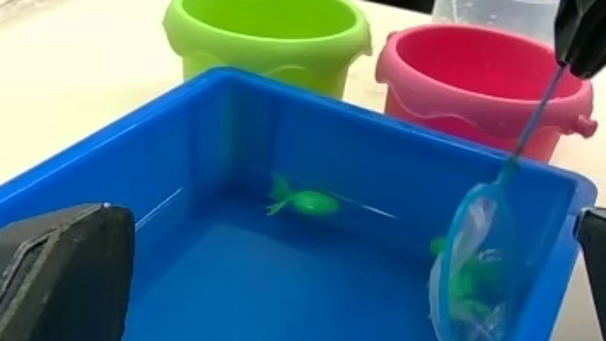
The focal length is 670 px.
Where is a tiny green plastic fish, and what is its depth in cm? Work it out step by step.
Position in the image: (314, 203)
Endpoints: (270, 194), (334, 213)
Apparent span = sqrt((334 - 270)^2 + (213 - 194)^2) = 67 px
Physical span ≈ 3.7 cm
Distance = focal length * physical span / apparent span = 670 * 3.7 / 67 = 37.0 cm
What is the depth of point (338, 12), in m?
0.394
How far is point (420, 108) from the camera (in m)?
0.310
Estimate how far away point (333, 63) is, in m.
0.340
